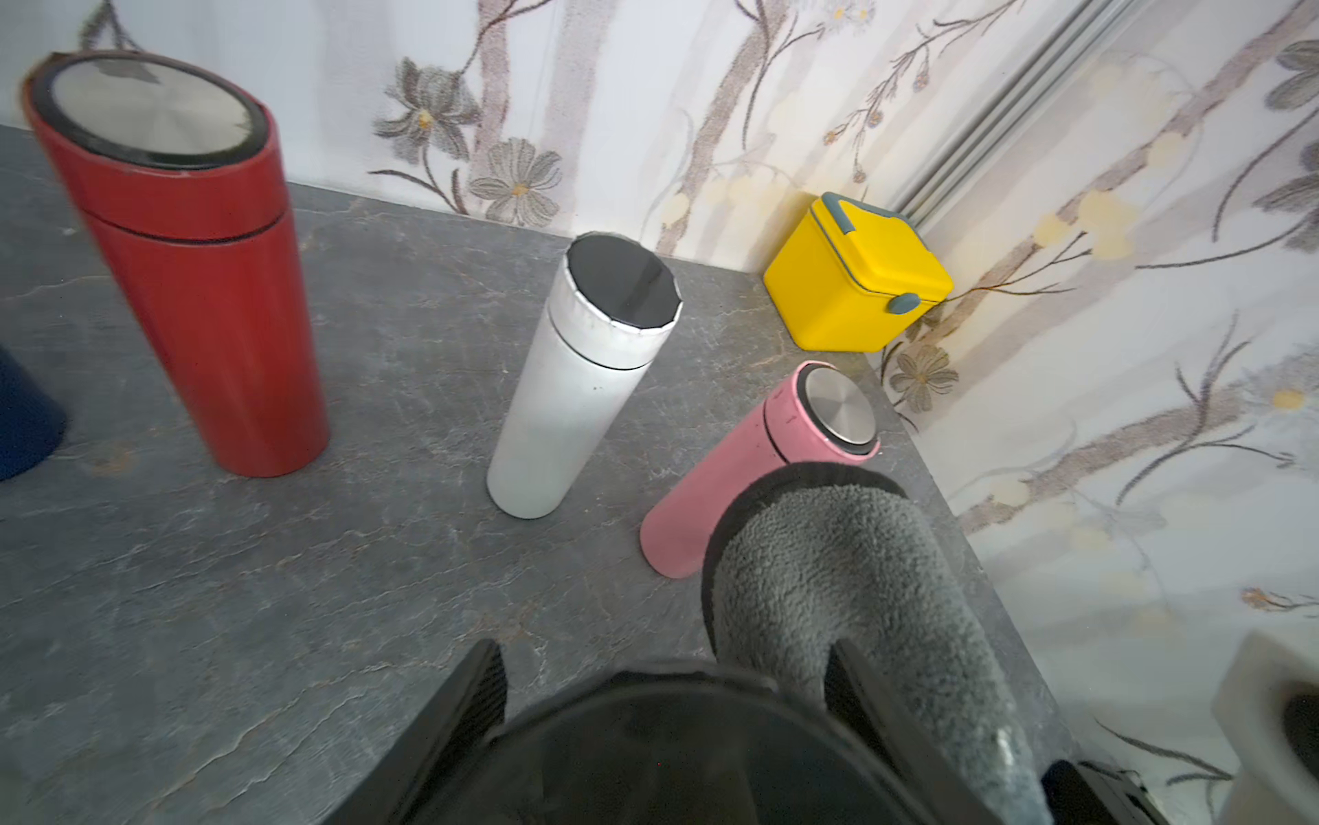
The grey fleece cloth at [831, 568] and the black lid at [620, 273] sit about 16.2 cm from each other.
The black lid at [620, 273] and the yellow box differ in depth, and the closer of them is the black lid.
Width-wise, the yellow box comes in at 24.0 cm.
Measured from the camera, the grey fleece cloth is 12.4 cm away.
